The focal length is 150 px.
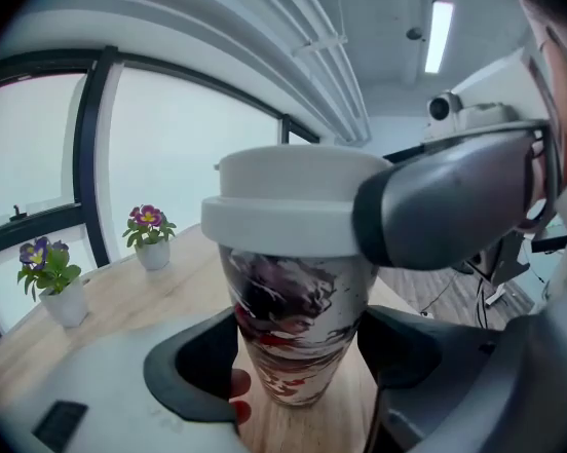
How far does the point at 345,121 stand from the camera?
80.40 inches

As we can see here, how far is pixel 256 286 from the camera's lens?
0.061 m

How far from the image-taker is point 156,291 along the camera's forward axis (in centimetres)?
24.7

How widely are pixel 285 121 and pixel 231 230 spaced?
1.950 metres

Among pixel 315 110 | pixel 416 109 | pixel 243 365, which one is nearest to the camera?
pixel 243 365

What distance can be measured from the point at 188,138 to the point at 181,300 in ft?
3.699

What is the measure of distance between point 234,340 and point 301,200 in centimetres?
10.7

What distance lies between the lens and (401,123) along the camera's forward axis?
2224 mm

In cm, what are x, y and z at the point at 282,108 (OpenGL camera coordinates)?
(-2.4, 126.1, -143.7)

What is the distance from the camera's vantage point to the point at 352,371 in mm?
118

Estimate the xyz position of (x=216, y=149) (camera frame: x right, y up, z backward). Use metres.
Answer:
(-0.533, 0.607, -1.116)

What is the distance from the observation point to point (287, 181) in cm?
5.2

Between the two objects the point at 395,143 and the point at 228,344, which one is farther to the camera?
the point at 395,143

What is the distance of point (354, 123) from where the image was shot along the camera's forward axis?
2087mm

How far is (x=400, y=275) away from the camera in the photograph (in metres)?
1.550

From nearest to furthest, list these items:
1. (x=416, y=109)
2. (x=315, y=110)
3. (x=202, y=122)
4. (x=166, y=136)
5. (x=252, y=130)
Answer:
(x=166, y=136) < (x=202, y=122) < (x=252, y=130) < (x=315, y=110) < (x=416, y=109)

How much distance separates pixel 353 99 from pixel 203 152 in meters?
1.687

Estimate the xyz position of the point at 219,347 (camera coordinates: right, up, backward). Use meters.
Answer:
(-0.041, -0.073, -0.076)

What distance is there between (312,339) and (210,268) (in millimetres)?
341

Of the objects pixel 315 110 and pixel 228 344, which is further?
pixel 315 110

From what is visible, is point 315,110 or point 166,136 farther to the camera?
point 315,110

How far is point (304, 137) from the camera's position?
1984mm

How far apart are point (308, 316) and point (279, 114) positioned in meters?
1.963
